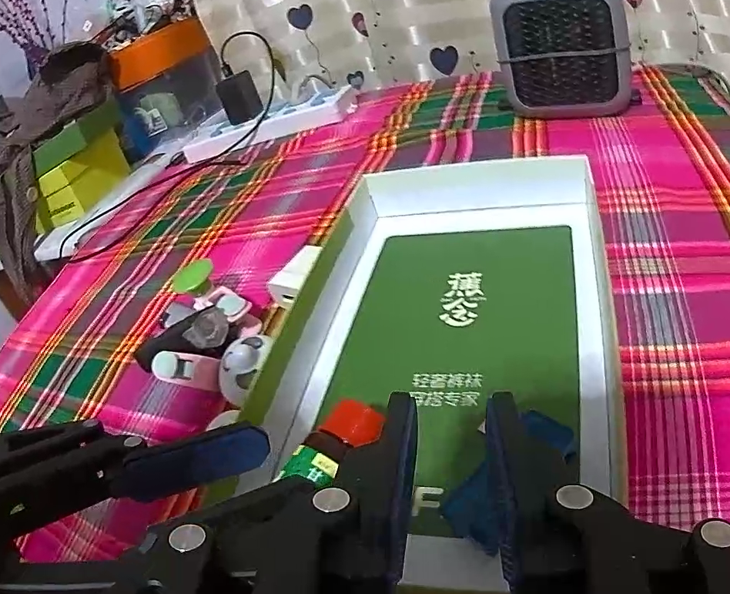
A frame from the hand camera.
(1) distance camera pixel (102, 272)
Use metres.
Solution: 0.458
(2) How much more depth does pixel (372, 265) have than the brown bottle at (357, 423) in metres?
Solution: 0.120
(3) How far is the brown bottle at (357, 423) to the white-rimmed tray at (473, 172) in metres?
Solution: 0.182
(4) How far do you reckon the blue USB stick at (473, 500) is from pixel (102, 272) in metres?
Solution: 0.455
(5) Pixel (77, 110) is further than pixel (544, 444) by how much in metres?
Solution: 0.558
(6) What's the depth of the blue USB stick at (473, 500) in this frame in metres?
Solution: 0.151
